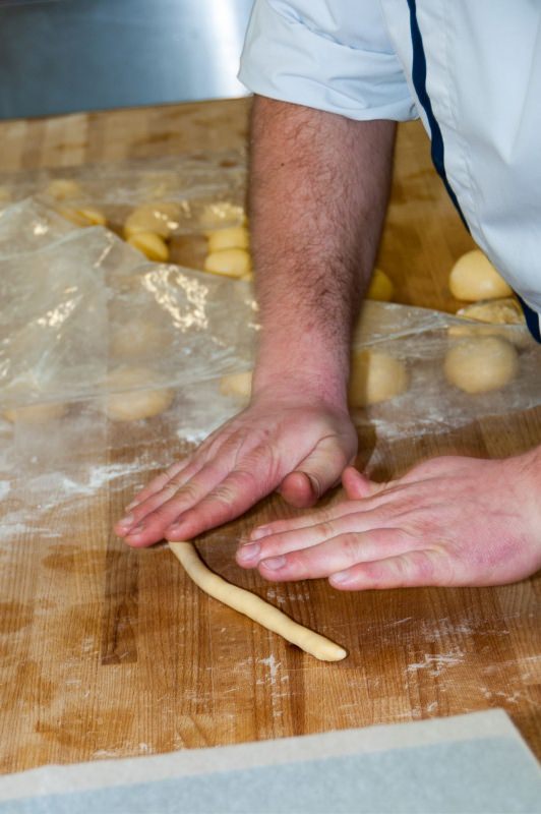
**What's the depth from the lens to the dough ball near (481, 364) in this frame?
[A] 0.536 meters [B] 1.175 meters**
B

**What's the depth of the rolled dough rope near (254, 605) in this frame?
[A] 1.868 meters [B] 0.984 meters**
B

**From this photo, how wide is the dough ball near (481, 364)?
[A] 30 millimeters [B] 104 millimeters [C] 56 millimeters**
C

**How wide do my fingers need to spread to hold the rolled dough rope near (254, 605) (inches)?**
0.5 inches

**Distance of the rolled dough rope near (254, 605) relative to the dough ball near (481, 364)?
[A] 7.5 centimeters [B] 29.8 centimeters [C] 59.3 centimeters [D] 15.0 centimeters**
B

